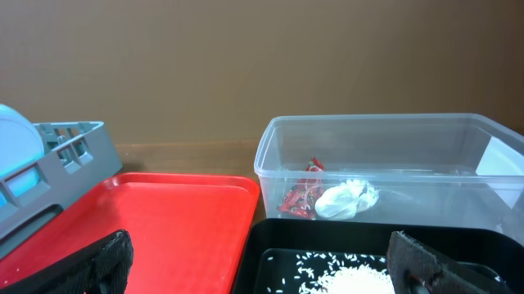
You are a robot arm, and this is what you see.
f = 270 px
<question>Distance between end-effector fingertips and the tub at <384, 134> in cm? Number only.</question>
<answer>38.7</answer>
